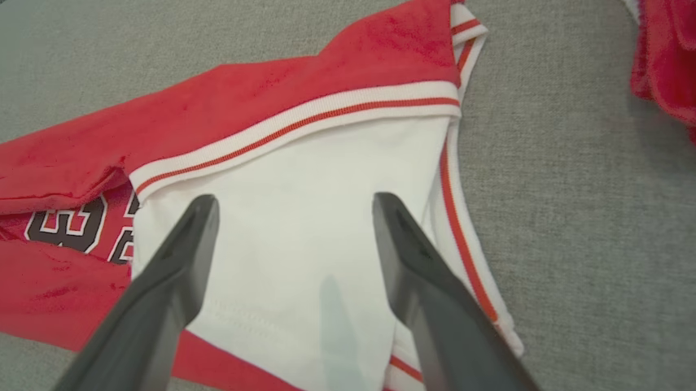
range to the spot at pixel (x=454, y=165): 7 inches
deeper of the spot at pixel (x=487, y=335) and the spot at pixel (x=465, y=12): the spot at pixel (x=465, y=12)
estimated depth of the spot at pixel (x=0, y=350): 9 inches
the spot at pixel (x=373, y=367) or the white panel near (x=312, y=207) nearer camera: the spot at pixel (x=373, y=367)
